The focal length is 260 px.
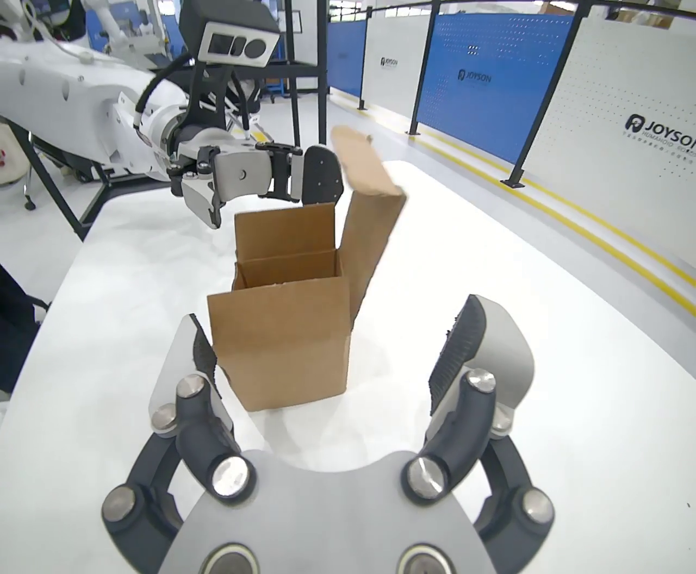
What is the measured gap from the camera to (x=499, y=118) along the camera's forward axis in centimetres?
188.3

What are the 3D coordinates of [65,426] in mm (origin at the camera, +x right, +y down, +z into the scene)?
(-209, 111, 196)

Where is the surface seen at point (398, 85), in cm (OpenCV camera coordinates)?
(70.5, -216.1, 272.0)

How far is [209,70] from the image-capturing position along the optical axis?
215mm

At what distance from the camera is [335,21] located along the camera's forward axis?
3.166 metres

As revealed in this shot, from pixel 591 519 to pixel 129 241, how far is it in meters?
0.551

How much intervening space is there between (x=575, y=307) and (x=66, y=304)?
573mm

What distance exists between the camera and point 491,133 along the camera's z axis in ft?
6.516

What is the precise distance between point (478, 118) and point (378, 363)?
2570mm

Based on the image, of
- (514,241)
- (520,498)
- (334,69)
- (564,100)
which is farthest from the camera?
(334,69)

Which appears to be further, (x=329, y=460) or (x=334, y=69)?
(x=334, y=69)

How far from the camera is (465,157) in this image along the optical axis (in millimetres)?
2257

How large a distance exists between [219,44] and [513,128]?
2384 millimetres

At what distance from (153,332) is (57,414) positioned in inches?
3.68

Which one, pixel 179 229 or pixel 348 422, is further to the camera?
pixel 179 229

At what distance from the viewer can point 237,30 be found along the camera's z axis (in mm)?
175

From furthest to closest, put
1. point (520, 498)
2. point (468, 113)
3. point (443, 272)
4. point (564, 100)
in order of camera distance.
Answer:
point (468, 113), point (564, 100), point (443, 272), point (520, 498)

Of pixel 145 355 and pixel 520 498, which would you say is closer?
pixel 520 498

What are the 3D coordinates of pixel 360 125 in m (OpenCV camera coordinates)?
(0.305, -1.836, 2.964)

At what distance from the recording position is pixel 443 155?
2345 millimetres

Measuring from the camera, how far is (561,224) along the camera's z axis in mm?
1584

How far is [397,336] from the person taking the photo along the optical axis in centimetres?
25.6

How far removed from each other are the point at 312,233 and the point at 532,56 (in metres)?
2.437
